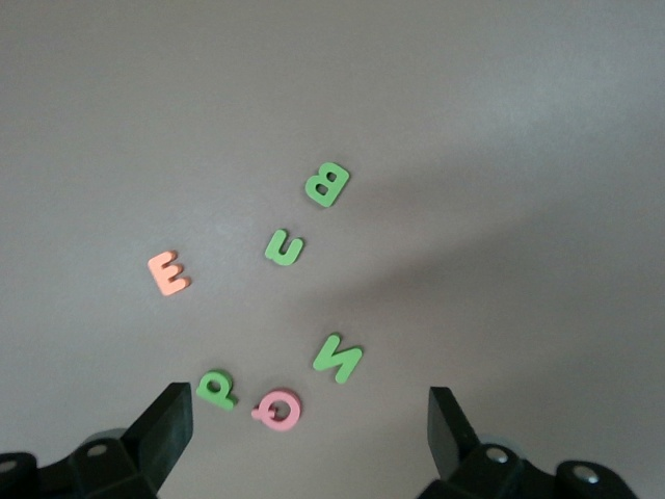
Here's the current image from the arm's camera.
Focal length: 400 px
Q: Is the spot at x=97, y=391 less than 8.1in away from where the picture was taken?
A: No.
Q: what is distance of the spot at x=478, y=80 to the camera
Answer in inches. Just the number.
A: 11.8
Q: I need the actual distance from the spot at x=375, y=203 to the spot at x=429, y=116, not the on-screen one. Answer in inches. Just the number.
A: 3.0
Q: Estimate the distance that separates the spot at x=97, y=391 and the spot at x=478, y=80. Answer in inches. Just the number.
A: 15.3
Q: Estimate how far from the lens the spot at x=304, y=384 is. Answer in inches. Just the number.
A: 12.8
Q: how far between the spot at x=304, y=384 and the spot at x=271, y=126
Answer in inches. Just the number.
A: 8.0
